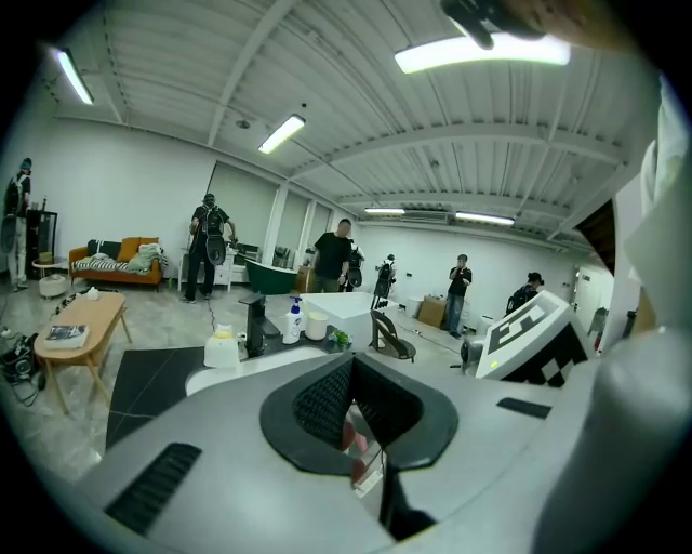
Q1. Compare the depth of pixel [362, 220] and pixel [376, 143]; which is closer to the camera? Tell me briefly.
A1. From the camera's viewpoint, the closer of pixel [362, 220] and pixel [376, 143] is pixel [376, 143].

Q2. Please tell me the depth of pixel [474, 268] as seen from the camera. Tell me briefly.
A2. Pixel [474, 268] sits 11.1 feet from the camera.

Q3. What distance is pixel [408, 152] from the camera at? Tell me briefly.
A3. The z-distance from the camera to pixel [408, 152] is 6.5 feet.

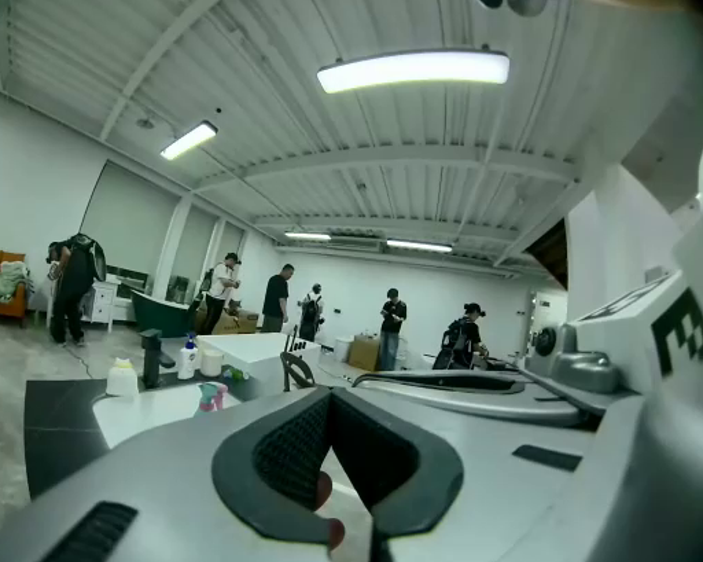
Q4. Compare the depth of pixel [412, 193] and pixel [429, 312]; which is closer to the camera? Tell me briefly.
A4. From the camera's viewpoint, the closer of pixel [412, 193] and pixel [429, 312] is pixel [412, 193].

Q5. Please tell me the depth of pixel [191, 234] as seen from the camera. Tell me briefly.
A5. Pixel [191, 234] sits 10.9 feet from the camera.

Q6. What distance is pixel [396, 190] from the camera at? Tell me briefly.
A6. The z-distance from the camera to pixel [396, 190] is 8.9 feet.

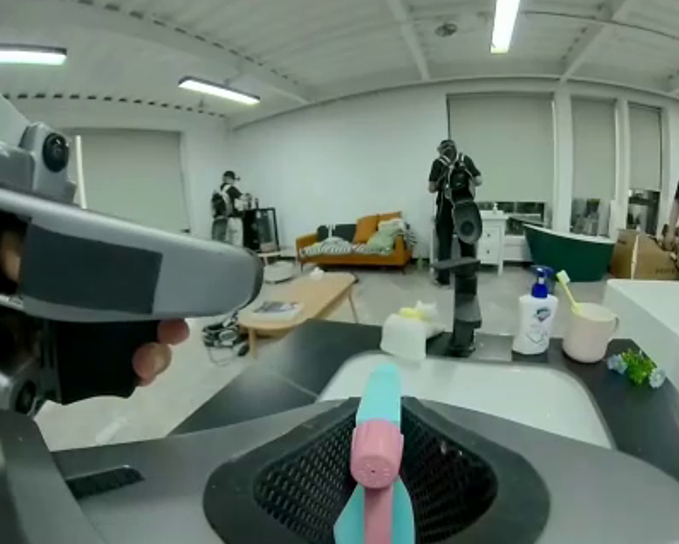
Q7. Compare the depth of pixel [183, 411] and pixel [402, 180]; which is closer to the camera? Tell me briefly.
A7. From the camera's viewpoint, the closer of pixel [183, 411] and pixel [402, 180] is pixel [183, 411].

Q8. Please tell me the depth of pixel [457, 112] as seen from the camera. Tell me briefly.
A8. Pixel [457, 112] sits 9.8 feet from the camera.

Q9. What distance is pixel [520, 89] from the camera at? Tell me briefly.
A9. The z-distance from the camera to pixel [520, 89] is 8.1 feet.

